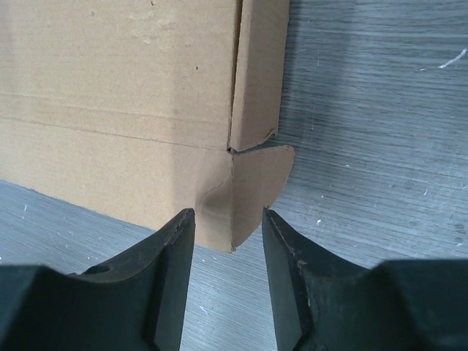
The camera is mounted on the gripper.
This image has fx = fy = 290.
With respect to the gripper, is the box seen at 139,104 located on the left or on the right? Left.
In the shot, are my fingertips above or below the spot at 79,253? Above.
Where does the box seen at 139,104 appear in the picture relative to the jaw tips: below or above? Above.
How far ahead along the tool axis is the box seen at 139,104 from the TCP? Around 4.0 centimetres.
